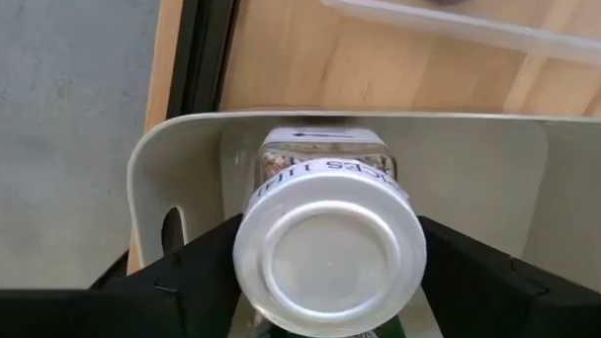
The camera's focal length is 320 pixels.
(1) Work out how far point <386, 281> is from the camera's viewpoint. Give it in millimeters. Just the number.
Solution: 75
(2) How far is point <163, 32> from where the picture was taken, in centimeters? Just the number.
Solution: 15.3
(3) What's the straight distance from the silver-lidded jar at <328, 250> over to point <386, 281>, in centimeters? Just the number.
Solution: 1.6
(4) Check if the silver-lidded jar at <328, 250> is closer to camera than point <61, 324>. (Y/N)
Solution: N.
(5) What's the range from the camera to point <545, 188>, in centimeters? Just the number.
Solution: 17.6
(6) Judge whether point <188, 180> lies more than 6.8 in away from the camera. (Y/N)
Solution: N.
